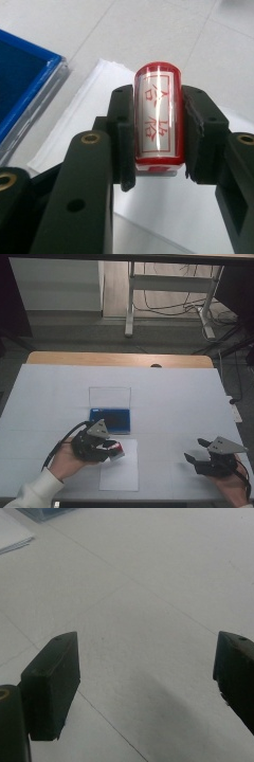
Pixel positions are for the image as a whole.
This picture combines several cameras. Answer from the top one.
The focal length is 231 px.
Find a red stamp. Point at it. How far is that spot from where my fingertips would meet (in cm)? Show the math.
Where the fingertips would meet: at (151, 117), depth ≈ 10.8 cm
Red stamp: at (158, 118), depth ≈ 9.7 cm
Ahead = object depth - fingertip depth = 9.7 - 10.8 = -1.1 cm
Right of the fingertips ≈ 0.3 cm
Down from the fingertips ≈ 0.1 cm
Total distance = √(ahead² + right² + down²) = √((-1.1)² + 0.3² + 0.1²) = 1.1 cm
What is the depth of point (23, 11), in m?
0.212
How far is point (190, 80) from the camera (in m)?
0.202
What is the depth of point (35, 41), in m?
0.201
